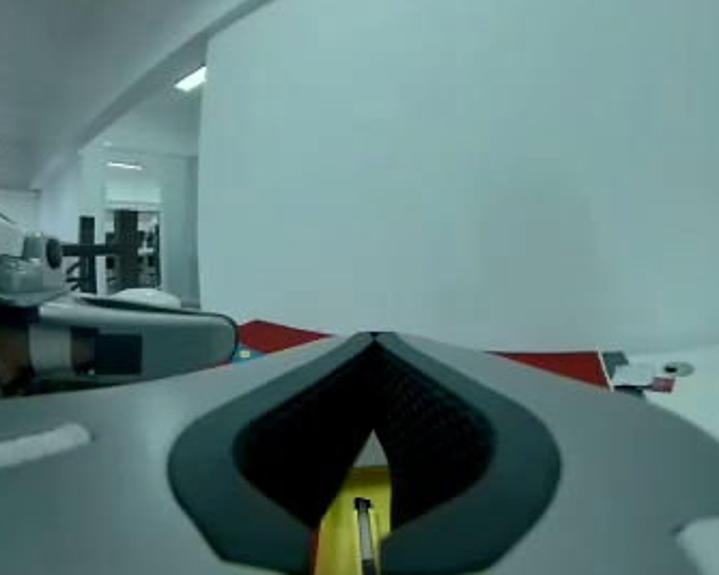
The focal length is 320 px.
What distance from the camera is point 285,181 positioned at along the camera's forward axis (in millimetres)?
1137

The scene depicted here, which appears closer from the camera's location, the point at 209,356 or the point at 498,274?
the point at 209,356

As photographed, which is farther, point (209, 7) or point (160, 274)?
point (160, 274)

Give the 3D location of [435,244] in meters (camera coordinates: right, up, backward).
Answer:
(0.209, 0.113, -0.874)

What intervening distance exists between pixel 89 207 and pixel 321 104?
4683mm

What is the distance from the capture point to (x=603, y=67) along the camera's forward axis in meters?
0.54

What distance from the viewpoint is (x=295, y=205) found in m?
1.13

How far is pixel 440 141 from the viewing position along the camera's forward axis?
31.71 inches

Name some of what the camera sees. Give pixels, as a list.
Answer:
- knife (358, 543)

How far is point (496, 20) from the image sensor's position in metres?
0.64

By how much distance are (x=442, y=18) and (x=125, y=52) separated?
8.810 ft

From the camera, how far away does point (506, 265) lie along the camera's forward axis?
0.78 meters

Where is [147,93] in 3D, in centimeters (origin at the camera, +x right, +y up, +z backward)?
(-166.8, 134.1, -194.6)

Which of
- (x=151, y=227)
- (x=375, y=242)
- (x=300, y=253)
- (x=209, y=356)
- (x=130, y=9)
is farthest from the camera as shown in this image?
(x=151, y=227)

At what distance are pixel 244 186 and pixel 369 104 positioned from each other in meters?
0.65

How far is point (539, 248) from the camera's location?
73.0cm

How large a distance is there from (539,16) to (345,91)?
65.0 centimetres

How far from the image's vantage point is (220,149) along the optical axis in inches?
52.64
